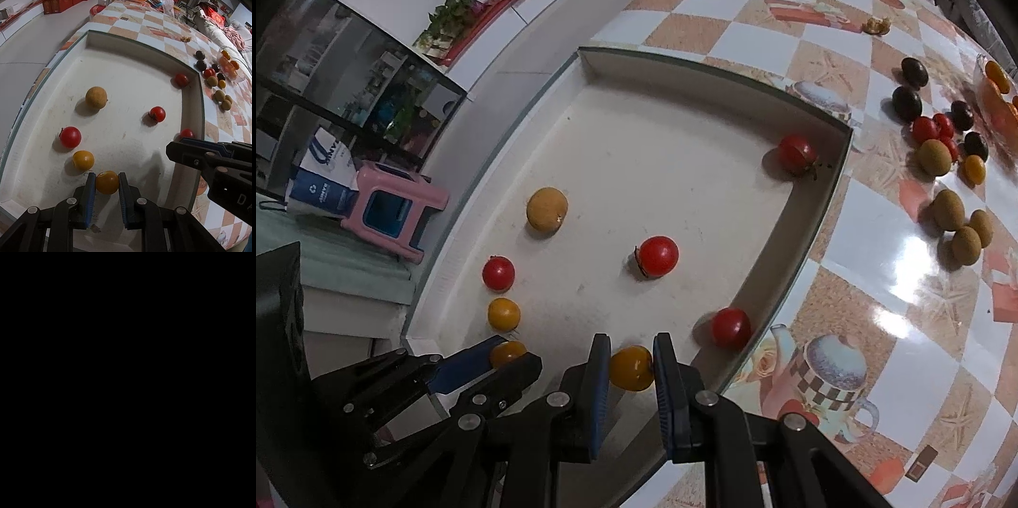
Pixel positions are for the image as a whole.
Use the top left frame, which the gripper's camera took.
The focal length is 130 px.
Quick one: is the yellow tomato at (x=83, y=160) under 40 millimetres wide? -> yes
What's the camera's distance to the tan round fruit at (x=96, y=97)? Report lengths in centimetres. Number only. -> 13.5
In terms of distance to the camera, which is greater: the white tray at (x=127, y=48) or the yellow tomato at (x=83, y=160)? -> white tray
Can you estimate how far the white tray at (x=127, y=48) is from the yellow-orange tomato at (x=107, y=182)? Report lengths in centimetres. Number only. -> 21.4
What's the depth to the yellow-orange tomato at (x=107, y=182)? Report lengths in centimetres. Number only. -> 10.9
